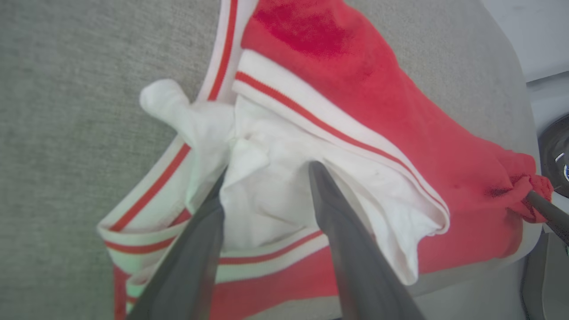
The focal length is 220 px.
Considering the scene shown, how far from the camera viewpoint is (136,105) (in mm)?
88

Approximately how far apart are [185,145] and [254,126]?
0.032m

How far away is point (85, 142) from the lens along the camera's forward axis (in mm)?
80

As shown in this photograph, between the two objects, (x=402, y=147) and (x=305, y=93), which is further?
(x=402, y=147)

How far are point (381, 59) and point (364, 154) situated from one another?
6.1 cm

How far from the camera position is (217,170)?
0.306 ft

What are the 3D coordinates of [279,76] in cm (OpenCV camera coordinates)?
(-0.2, -3.6, 10.5)

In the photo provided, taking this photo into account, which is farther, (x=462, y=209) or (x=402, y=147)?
(x=462, y=209)

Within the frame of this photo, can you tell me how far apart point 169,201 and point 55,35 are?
0.076 meters

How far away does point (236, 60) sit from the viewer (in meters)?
0.106

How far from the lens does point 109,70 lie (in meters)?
0.084

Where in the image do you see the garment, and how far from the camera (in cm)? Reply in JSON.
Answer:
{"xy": [378, 111], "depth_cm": 14.0}

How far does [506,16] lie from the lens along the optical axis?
1.088 feet

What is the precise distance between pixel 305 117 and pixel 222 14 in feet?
0.211

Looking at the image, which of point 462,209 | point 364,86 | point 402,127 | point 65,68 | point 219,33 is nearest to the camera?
point 65,68

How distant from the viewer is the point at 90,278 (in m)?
0.082

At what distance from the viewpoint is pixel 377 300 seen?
53mm

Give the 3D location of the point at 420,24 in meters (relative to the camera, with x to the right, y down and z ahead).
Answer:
(0.119, -0.111, 0.186)
